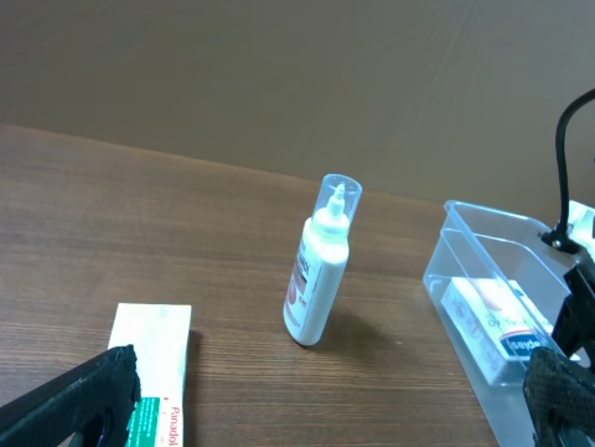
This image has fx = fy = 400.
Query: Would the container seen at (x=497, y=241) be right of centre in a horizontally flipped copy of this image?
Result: no
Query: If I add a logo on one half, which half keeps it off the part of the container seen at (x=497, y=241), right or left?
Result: left
